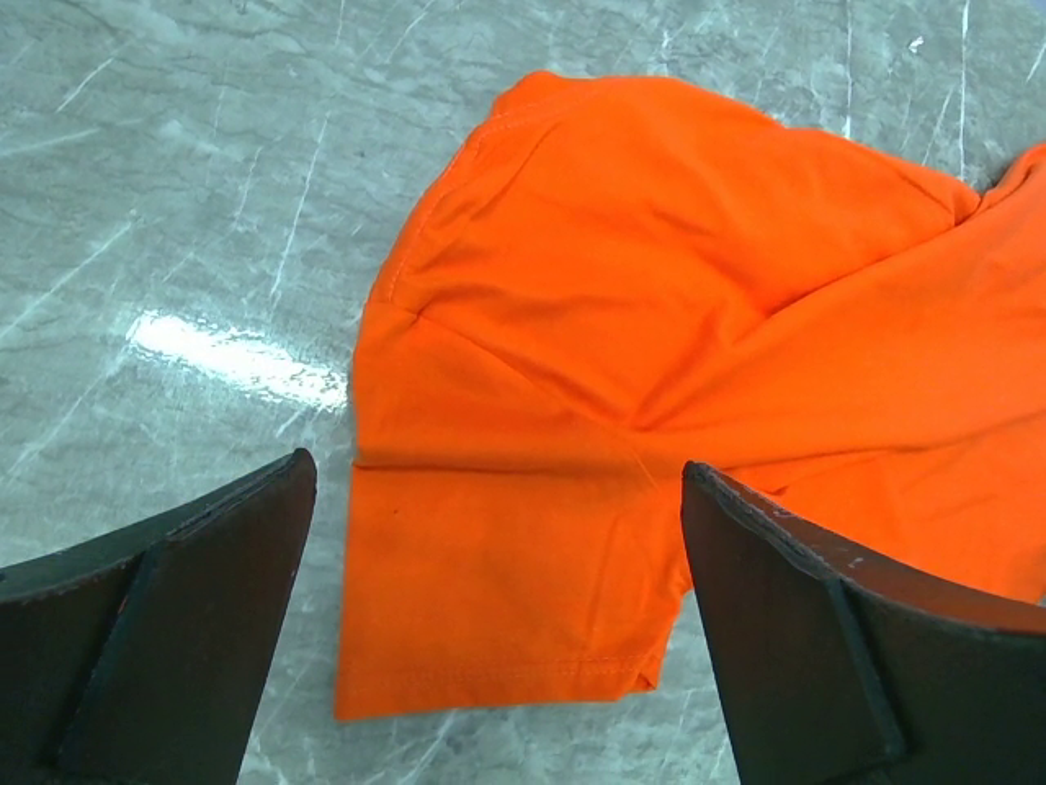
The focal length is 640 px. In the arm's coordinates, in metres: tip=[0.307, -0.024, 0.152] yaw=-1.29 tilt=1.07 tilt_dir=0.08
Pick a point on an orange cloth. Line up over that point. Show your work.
Orange cloth: pixel (644, 278)
Where the gripper would land: (399, 481)
Offset right in the image: about 0.116 m
Offset up in the image: about 0.102 m
Image right, in the arm's axes = (cos(yaw), sin(yaw)) = (cos(-1.29), sin(-1.29)) = (0.277, -0.961)
Image up, in the arm's axes = (-sin(yaw), cos(yaw)) = (0.961, 0.277)
Move = offset right * image right + offset up * image up = 0.116 * (0.277, -0.961) + 0.102 * (0.961, 0.277) = (0.130, -0.083) m
Goal = tip + move = (0.307, -0.024) + (0.130, -0.083) = (0.437, -0.107) m
Distance to move = sqrt(0.130^2 + (-0.083)^2) = 0.154 m
Lined up before the move (within 0.02 m)? 0.154 >= 0.02, so no
